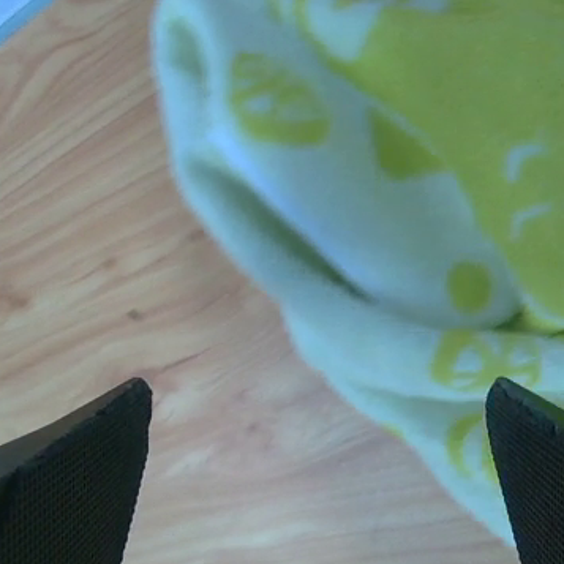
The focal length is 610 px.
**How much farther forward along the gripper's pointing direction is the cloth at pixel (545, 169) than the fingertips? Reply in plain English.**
The forward offset of the cloth at pixel (545, 169) from the gripper's fingertips along the tool axis is 3.9 cm.

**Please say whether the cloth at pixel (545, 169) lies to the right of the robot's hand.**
yes

